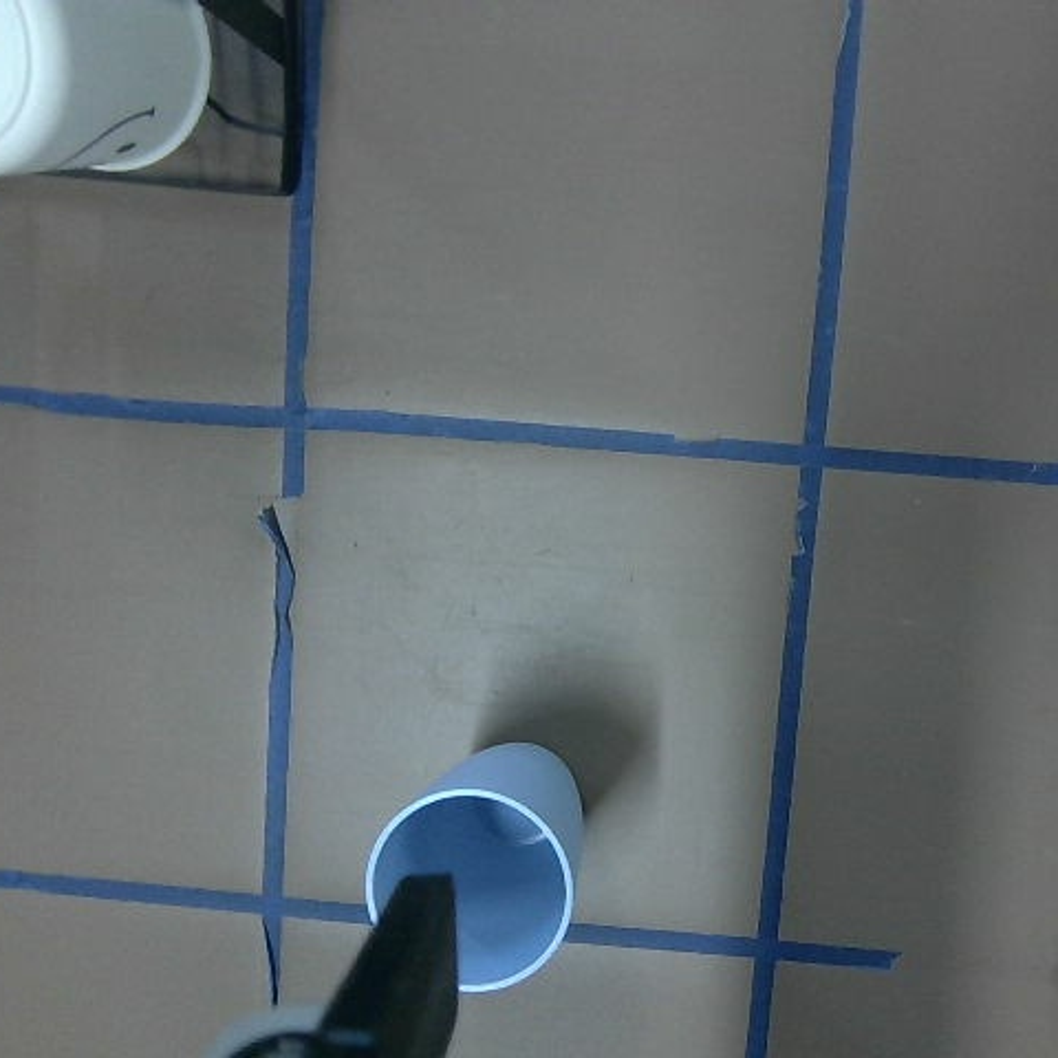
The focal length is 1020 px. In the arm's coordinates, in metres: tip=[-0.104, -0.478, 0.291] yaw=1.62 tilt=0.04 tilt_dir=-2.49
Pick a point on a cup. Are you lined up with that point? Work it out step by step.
Cup: pixel (494, 825)
Spot straight below the gripper: (727, 600)
Gap right in the image ≈ -0.112 m
Gap up in the image ≈ -0.105 m
Image right, in the arm's axes = (cos(yaw), sin(yaw)) = (cos(1.62), sin(1.62)) = (-0.049, 0.999)
Image up, in the arm's axes = (-sin(yaw), cos(yaw)) = (-0.999, -0.049)
Move = gap right * image right + gap up * image up = -0.112 * (-0.049, 0.999) + (-0.105) * (-0.999, -0.049) = (0.110, -0.107) m
Target = tip + move = (-0.104, -0.478) + (0.110, -0.107) = (0.006, -0.585) m
Length of the move = sqrt(0.110^2 + (-0.107)^2) = 0.153 m
Lined up (within 0.02 m)? 0.153 >= 0.02, so no
